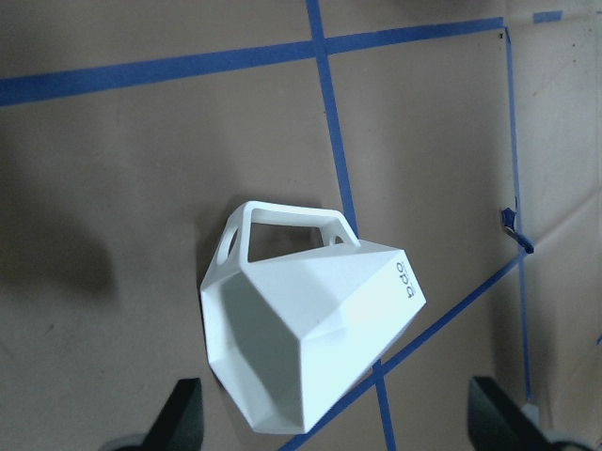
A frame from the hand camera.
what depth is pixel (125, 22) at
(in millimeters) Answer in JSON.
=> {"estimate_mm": 187}
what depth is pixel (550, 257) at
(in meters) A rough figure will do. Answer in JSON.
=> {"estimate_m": 0.51}
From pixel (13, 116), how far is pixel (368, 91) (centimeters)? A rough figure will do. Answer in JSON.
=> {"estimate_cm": 20}
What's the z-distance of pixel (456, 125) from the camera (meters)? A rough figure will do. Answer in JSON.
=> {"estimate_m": 0.36}
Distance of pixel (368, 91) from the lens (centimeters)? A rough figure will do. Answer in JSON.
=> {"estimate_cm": 29}
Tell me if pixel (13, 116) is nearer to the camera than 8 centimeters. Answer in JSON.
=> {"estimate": false}
